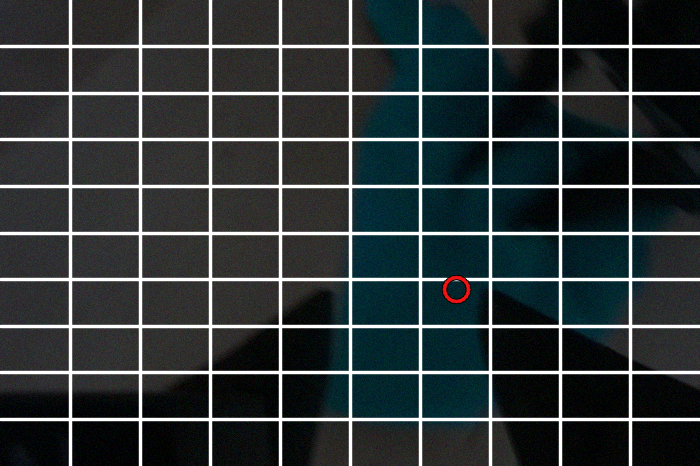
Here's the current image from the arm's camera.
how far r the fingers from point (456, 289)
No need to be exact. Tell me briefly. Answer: From the end effector fingertips to point (456, 289) it is 0.10 metres.
